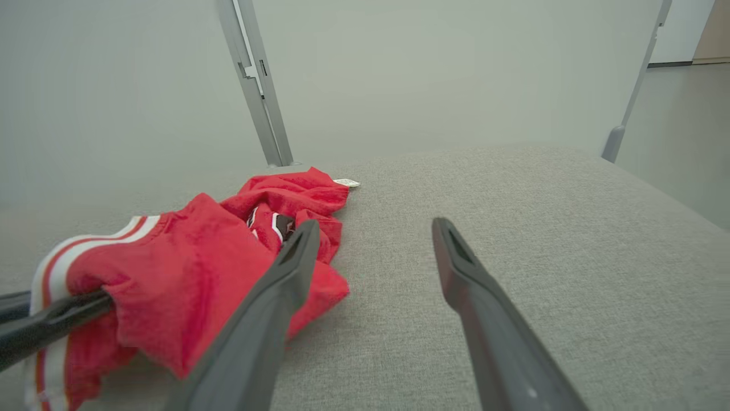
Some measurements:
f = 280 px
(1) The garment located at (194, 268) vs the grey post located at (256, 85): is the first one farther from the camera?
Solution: nope
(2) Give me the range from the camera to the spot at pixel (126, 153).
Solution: 76.2 cm
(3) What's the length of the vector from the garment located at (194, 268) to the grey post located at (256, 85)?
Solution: 63.6 cm
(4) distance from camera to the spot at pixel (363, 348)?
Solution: 19.2 cm
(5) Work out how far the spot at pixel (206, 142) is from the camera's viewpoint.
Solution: 75.9 cm
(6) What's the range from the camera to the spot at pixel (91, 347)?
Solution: 14.2 cm
